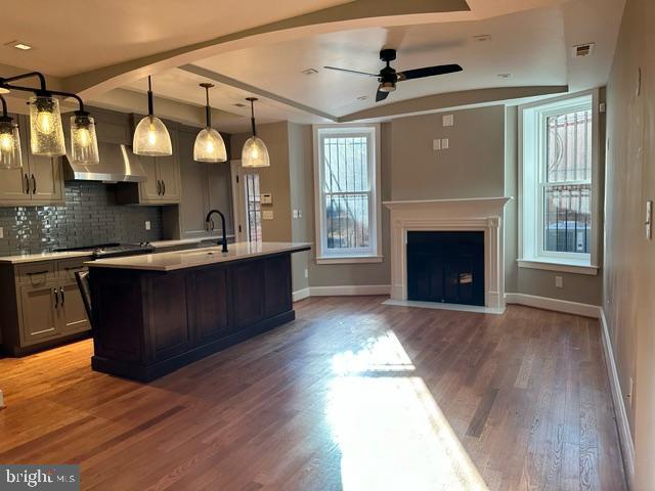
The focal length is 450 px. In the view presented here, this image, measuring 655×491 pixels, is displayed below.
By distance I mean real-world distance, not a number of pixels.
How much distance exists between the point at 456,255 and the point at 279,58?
335 cm

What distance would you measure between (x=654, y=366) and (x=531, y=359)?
216 centimetres

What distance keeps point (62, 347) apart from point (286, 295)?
91.6 inches

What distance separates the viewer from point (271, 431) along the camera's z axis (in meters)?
2.67

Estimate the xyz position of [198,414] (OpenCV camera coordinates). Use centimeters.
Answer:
(-83, 109, 290)

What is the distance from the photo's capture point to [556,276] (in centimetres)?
528

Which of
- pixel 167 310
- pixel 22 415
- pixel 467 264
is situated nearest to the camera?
pixel 22 415

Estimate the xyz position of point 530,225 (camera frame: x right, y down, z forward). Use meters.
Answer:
(2.54, -0.25, 5.62)

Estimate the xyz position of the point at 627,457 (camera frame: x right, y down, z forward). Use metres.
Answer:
(1.47, 1.04, 2.20)

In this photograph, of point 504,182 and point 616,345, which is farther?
point 504,182

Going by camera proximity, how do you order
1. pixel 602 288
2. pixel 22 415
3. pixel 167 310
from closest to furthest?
pixel 22 415 < pixel 167 310 < pixel 602 288

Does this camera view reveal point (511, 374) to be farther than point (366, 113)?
No

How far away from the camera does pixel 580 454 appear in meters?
2.34

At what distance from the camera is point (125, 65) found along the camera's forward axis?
11.4 ft

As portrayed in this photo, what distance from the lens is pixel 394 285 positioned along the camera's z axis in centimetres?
625

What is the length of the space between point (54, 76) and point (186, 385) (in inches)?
110

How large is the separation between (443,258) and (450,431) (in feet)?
11.7

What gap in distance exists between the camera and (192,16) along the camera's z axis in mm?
2732

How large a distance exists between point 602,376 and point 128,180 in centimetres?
515

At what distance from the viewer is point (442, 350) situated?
4043 millimetres

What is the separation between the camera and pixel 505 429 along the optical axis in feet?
8.59

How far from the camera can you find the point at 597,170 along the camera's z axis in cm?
482
